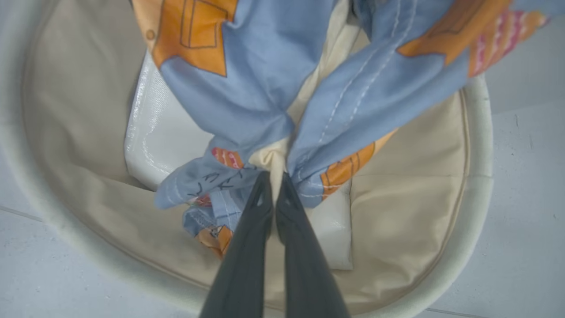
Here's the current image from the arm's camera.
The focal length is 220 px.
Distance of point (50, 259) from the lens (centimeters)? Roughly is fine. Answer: 28 centimeters
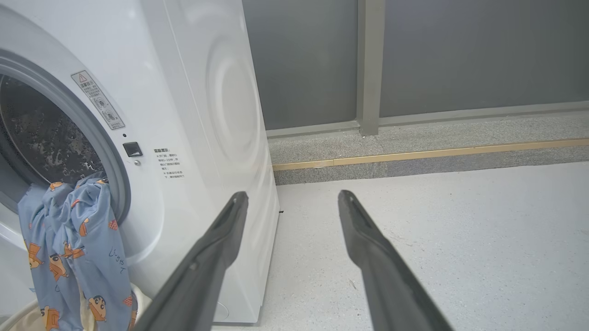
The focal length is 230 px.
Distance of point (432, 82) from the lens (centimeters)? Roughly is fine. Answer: 115 centimeters
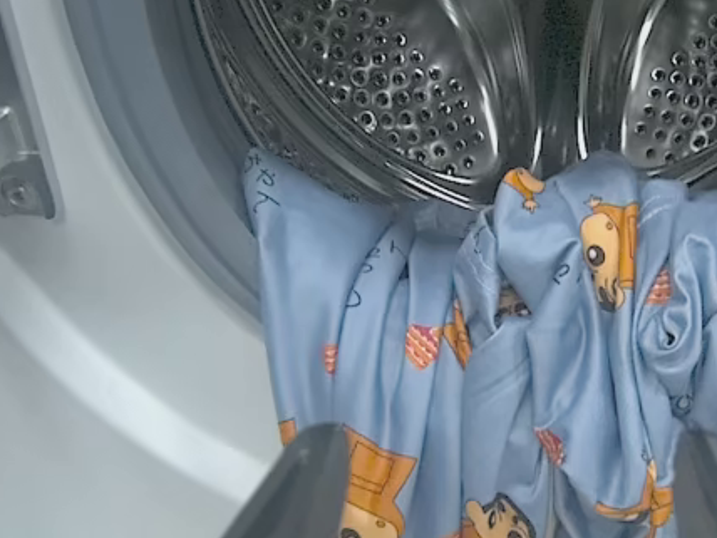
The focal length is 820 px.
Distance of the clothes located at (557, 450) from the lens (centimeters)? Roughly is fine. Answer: 30 centimeters
